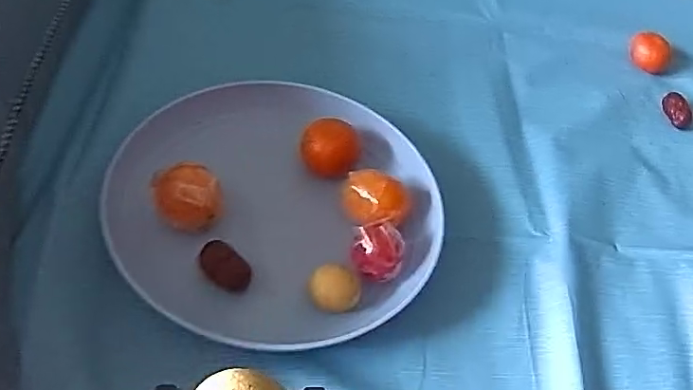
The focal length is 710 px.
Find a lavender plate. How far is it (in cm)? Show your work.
Pixel: (131, 252)
Edge pixels: (99, 216), (444, 216)
Size in pixels = 444 - 99 = 345 px
Real size: about 19.6 cm
Distance = focal length * real size / size in pixels = 710 * 19.6 / 345 = 40.3 cm
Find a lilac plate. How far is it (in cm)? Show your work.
Pixel: (131, 206)
Edge pixels: (99, 216), (444, 216)
Size in pixels = 444 - 99 = 345 px
Real size: about 19.6 cm
Distance = focal length * real size / size in pixels = 710 * 19.6 / 345 = 40.3 cm
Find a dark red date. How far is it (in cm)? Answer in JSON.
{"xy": [677, 111], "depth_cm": 47.0}
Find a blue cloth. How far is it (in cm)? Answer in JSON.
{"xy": [595, 206], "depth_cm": 42.8}
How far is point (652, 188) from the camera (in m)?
0.439
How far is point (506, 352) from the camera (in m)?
0.368
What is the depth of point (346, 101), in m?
0.445
